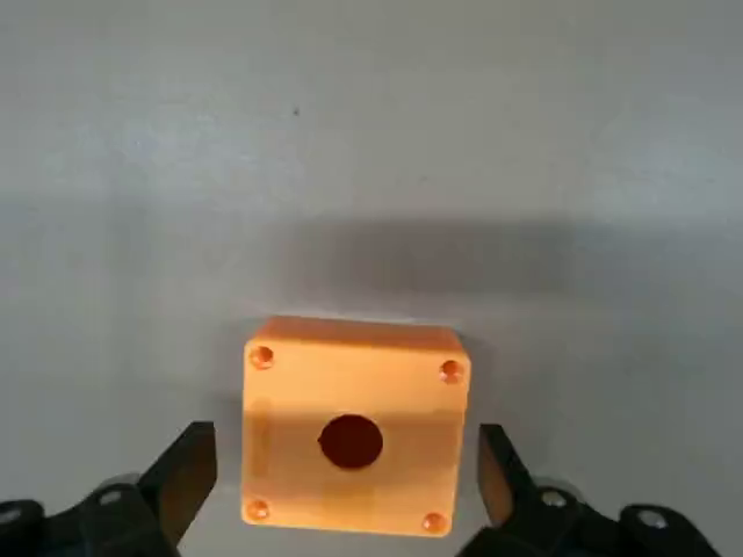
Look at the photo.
offset from gripper axis to the square orange plastic button box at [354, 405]	0.2 cm right; 1.0 cm up
